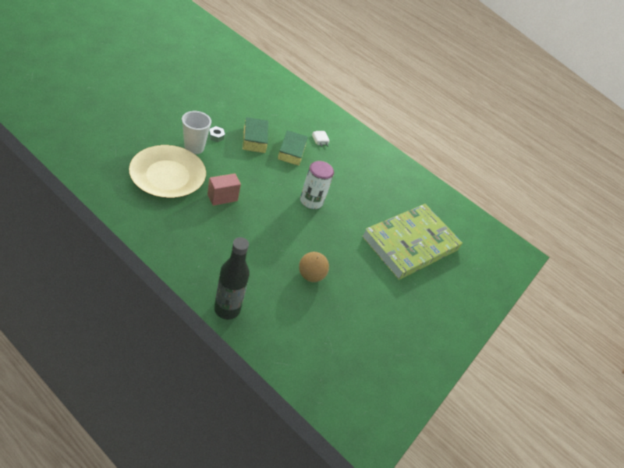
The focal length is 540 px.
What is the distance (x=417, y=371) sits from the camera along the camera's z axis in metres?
1.20

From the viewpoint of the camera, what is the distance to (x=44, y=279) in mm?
1083

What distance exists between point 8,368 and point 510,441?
1.74 metres

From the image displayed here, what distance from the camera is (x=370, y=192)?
1.55m

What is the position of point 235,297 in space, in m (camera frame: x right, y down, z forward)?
(-0.158, 0.132, 1.111)

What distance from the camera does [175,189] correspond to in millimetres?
1378

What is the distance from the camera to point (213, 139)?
5.022 ft

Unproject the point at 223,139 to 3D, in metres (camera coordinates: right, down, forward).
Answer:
(-0.255, -0.273, 1.546)

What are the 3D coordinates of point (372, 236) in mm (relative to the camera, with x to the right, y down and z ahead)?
(157, 7, 1393)

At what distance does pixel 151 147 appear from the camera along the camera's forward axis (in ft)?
4.69

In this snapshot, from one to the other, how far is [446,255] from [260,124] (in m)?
0.65

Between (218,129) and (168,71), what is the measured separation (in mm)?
323

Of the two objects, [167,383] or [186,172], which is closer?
[167,383]

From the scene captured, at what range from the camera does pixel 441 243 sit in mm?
1434

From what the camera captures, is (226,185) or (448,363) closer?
(448,363)

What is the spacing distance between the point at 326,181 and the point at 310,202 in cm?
8.5

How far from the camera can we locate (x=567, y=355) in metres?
2.28

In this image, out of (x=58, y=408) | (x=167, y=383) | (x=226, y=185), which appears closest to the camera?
(x=167, y=383)

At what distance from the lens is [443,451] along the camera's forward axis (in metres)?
1.87

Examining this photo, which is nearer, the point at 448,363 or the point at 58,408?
the point at 448,363

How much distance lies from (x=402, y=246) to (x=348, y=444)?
538 millimetres

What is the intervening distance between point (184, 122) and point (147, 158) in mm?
137

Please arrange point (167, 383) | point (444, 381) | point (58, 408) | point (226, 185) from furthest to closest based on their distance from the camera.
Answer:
point (58, 408)
point (226, 185)
point (444, 381)
point (167, 383)
